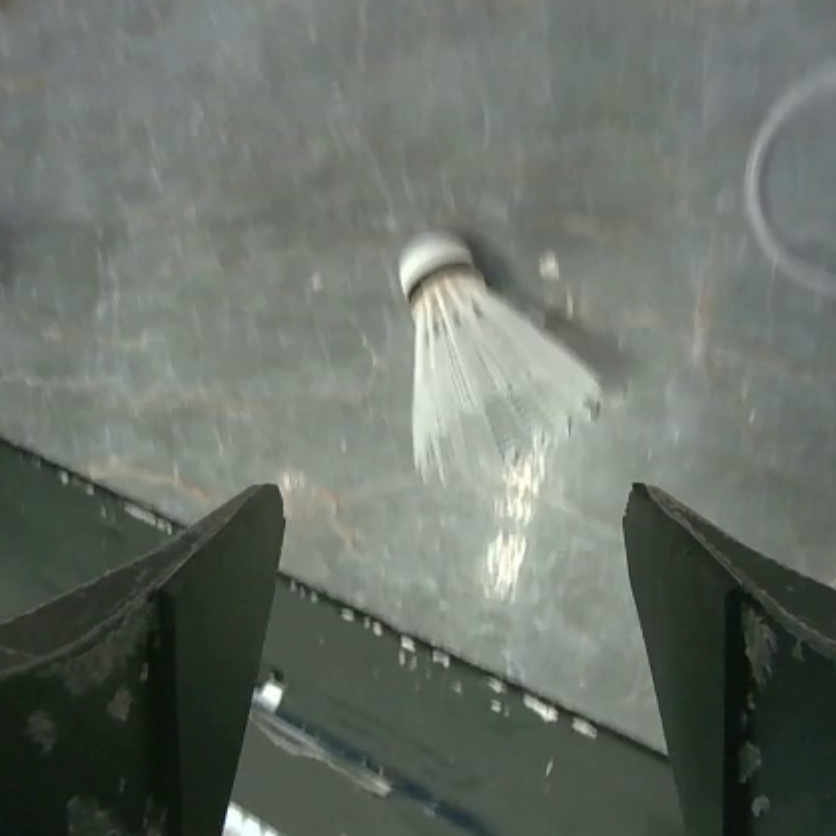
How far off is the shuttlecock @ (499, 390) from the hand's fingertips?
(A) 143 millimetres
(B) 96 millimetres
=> (B)
